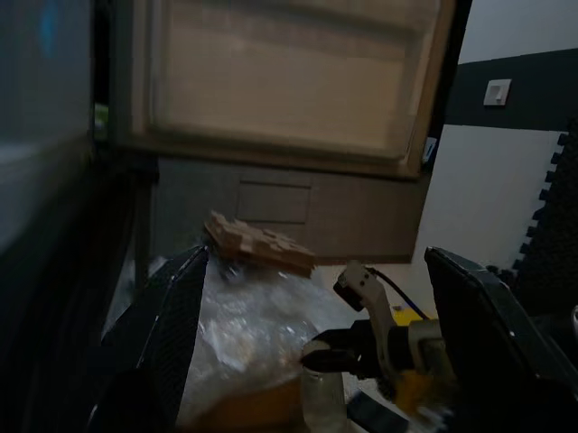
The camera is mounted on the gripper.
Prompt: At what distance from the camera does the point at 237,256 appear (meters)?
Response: I'd estimate 1.005 metres.

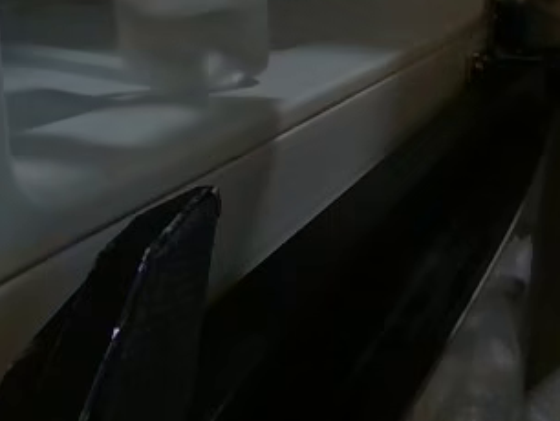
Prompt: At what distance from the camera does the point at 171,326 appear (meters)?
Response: I'd estimate 0.090 metres.

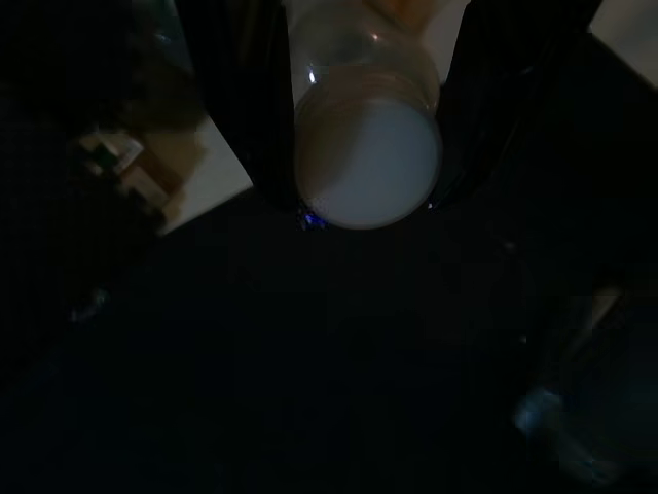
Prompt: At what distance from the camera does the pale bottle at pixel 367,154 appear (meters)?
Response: I'd estimate 0.087 metres.

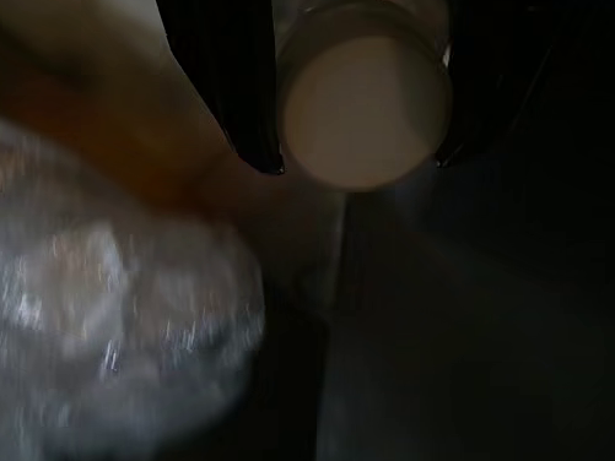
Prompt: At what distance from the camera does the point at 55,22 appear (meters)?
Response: I'd estimate 0.876 metres.

